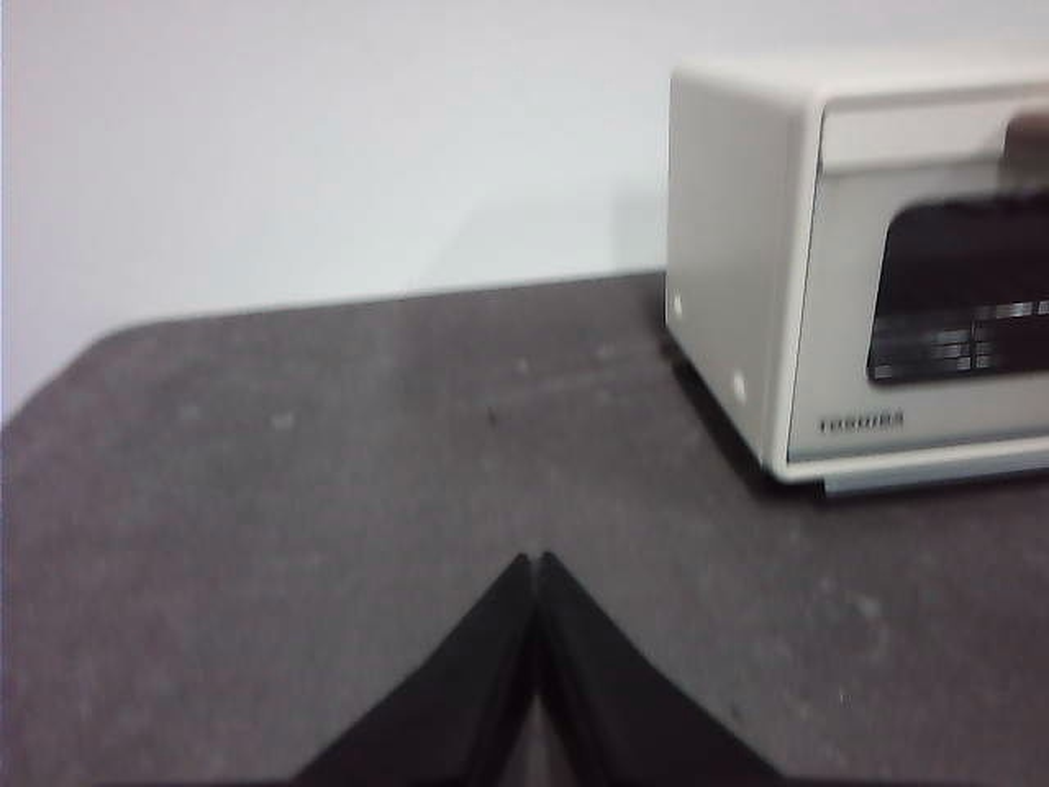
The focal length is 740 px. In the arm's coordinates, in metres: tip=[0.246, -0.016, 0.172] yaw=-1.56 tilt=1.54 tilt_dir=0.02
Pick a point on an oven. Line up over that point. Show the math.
Oven: at (853, 261)
Where the gripper would land: below the picture
Gap right in the picture: about 0.130 m
Gap up in the picture: about 0.209 m
Picture right, in the arm's axes = (cos(yaw), sin(yaw)) = (cos(-1.56), sin(-1.56)) = (0.011, -1.000)
Picture up, in the arm's axes = (-sin(yaw), cos(yaw)) = (1.000, 0.011)
Move = gap right * picture right + gap up * picture up = 0.130 * (0.011, -1.000) + 0.209 * (1.000, 0.011) = (0.210, -0.128) m
Goal = tip + move = (0.246, -0.016) + (0.210, -0.128) = (0.456, -0.144) m
Length of the move = sqrt(0.210^2 + (-0.128)^2) = 0.246 m
Lined up before the move (within 0.02 m)? 0.246 >= 0.02, so no
